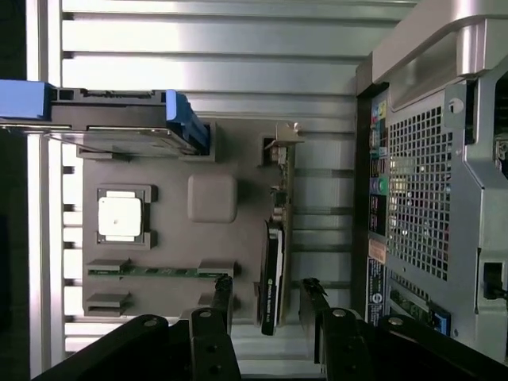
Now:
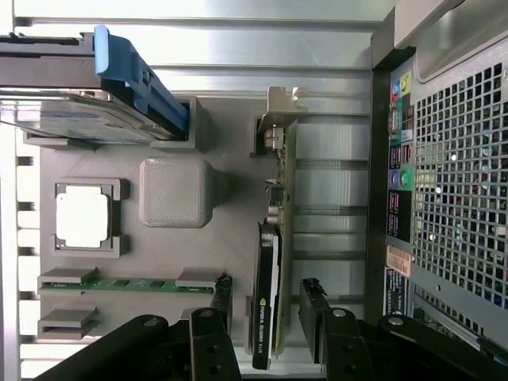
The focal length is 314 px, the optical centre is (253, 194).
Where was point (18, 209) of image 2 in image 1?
[63, 210]
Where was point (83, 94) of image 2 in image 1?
[153, 131]
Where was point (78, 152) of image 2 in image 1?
[114, 163]
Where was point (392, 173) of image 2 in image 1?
[373, 180]
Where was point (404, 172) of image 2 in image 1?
[381, 180]
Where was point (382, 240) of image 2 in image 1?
[365, 235]
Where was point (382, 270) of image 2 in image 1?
[365, 259]
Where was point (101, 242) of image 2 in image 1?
[135, 237]
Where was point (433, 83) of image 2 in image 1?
[402, 113]
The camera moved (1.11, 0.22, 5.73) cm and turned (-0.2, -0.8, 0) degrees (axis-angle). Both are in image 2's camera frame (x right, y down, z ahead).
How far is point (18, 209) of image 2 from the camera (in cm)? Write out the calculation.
Same point in image 1: (63, 210)
Lens distortion: small
Corrected for the turn = (63, 210) rotated by (0.2, 0.8, 0) degrees = (69, 209)
Disparity in x = 69 − 18 = 51 px
Pixels from centre = 69 − 253 = -184 px
Depth = (focal length × move right − pixels from centre × move ahead) ÷ disparity = (314 × 1.11 − (-184) × 5.73) ÷ 51 = (348.54 − (-1054.32)) ÷ 51 = 1402.86 ÷ 51 = 27.5 cm
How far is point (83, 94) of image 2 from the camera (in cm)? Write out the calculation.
Same point in image 1: (153, 131)
Lens distortion: small
Corrected for the turn = (153, 131) rotated by (0.2, 0.8, 0) degrees = (158, 130)
Disparity in x = 158 − 83 = 75 px
Pixels from centre = 158 − 253 = -95 px
Depth = (focal length × move right − pixels from centre × move ahead) ÷ disparity = (314 × 1.11 − (-95) × 5.73) ÷ 75 = (348.54 − (-544.35)) ÷ 75 = 892.89 ÷ 75 = 11.9 cm
